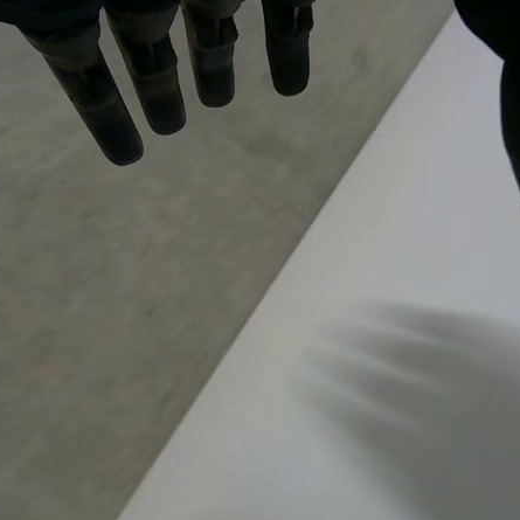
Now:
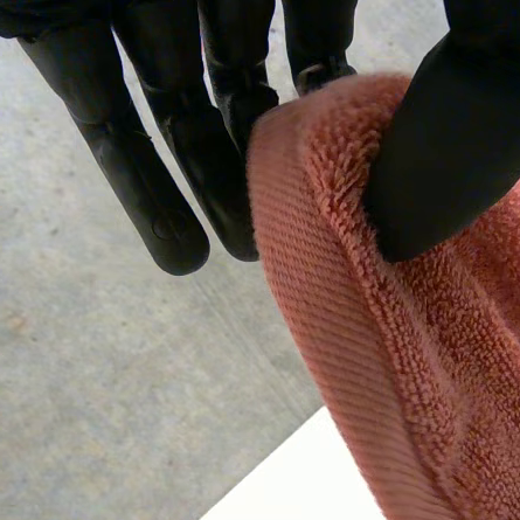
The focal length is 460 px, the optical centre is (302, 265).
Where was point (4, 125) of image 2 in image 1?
out of view
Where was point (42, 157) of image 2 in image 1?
out of view
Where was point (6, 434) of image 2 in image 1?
out of view
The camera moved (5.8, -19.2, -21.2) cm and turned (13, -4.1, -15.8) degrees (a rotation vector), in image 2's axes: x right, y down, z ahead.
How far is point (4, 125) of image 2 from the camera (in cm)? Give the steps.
In image 1: out of view, so can't triangulate
Depth by eye ~ 64.4 cm
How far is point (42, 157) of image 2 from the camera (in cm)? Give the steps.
In image 1: out of view, so can't triangulate
Depth by eye ~ 66.5 cm
